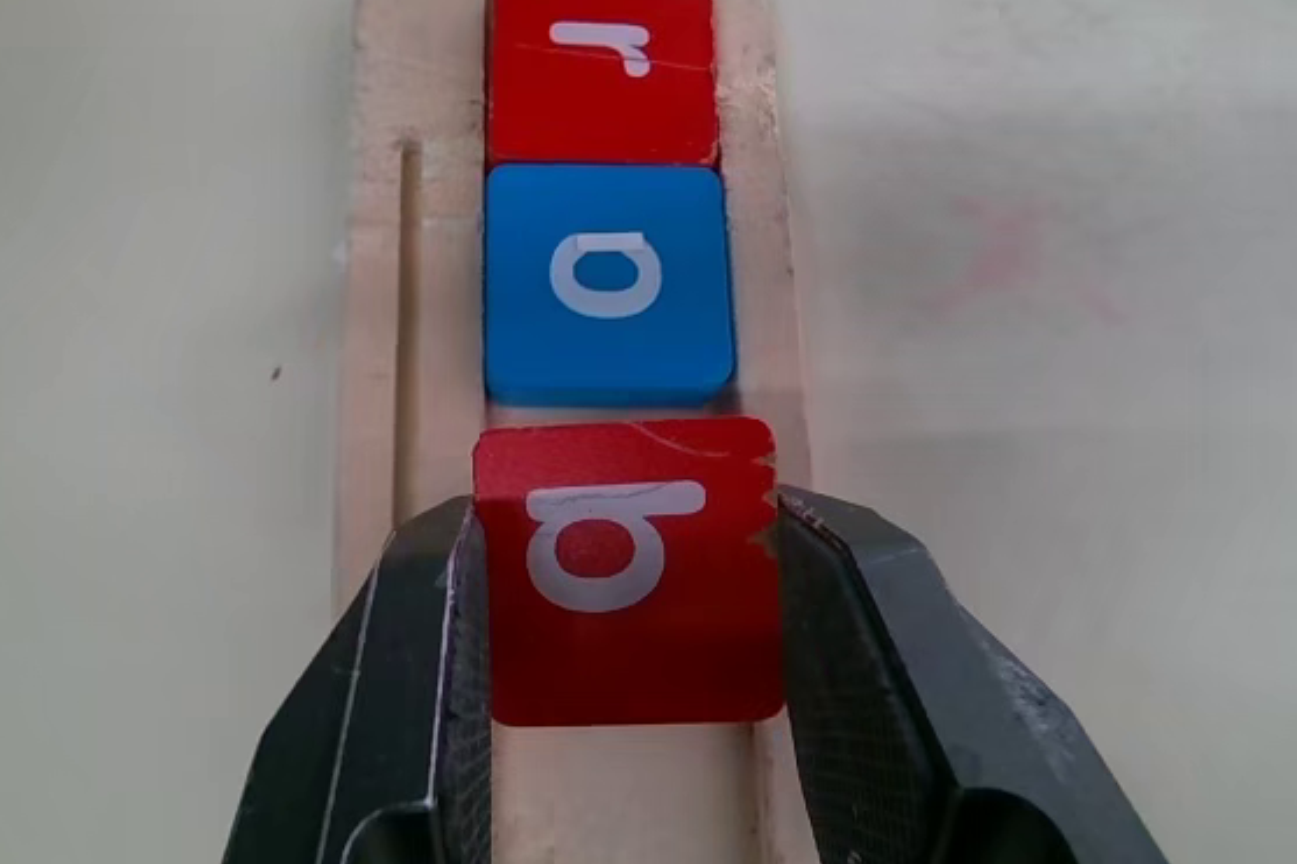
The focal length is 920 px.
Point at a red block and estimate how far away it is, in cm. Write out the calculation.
Position in the image: (629, 527)
Edges: (622, 423), (632, 723)
Size in pixels = √((632 − 622)² + (723 − 423)²) = 300 px
Real size ≈ 3.1 cm
Depth = focal length × real size / size in pixels = 920 × 3.1 / 300 = 9.5 cm
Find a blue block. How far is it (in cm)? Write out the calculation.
Position in the image: (608, 259)
Edges: (485, 284), (729, 284)
Size in pixels = 729 − 485 = 244 px
Real size ≈ 3.1 cm
Depth = focal length × real size / size in pixels = 920 × 3.1 / 244 = 11.7 cm
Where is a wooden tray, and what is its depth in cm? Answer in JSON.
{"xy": [655, 862], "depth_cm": 10.5}
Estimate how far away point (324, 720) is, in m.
0.065
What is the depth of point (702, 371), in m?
0.115
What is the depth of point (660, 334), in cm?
11.6
